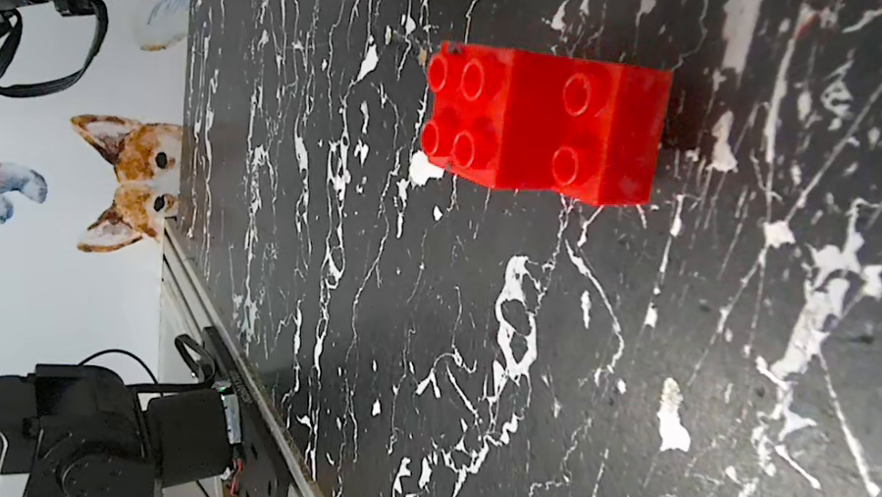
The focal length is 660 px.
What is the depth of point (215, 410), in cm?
50.3
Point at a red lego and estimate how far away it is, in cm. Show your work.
Pixel: (539, 123)
Endpoints: (432, 111), (659, 141)
Size in pixels = sqrt((659 - 432)**2 + (141 - 111)**2) = 229 px
Physical size ~ 5.9 cm
Distance from the camera = focal length * physical size / size in pixels = 660 * 5.9 / 229 = 17.0 cm
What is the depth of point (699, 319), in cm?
17.9
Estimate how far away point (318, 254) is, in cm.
39.4
